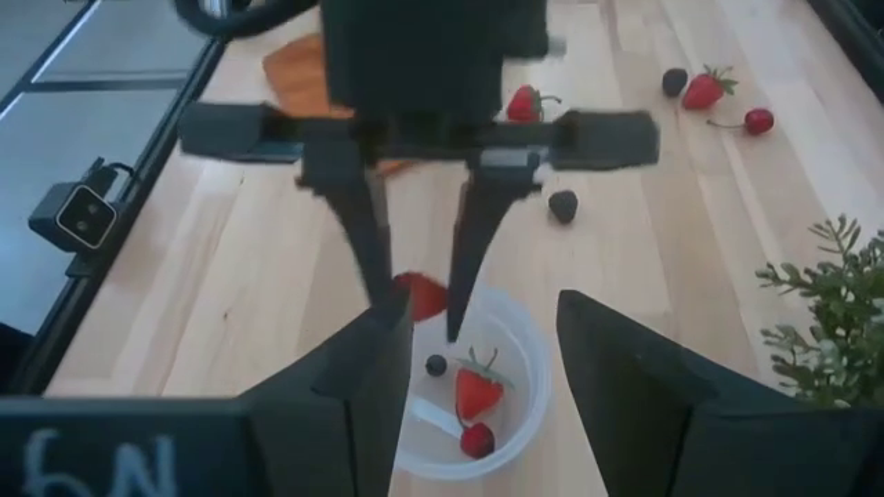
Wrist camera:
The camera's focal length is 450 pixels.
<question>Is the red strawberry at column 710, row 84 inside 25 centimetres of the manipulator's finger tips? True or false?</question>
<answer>false</answer>
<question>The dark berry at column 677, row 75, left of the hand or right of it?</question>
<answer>right</answer>
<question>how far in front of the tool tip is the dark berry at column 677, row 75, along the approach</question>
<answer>~38.5 centimetres</answer>
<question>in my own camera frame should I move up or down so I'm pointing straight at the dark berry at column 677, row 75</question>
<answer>up</answer>
